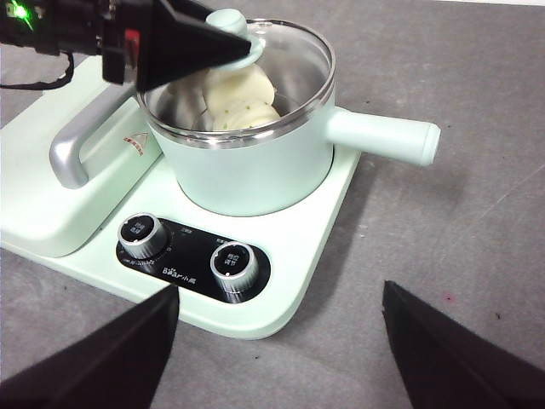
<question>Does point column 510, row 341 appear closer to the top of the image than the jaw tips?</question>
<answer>No.</answer>
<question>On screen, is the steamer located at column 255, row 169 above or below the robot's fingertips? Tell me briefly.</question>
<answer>The steamer located at column 255, row 169 appears above the robot's fingertips in the picture.</answer>
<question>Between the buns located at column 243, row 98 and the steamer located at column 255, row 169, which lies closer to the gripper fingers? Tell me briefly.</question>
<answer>closer: the steamer</answer>
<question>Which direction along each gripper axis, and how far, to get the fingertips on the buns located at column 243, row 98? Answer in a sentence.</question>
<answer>Move 32 mm left, 36 mm up and 239 mm forward.</answer>
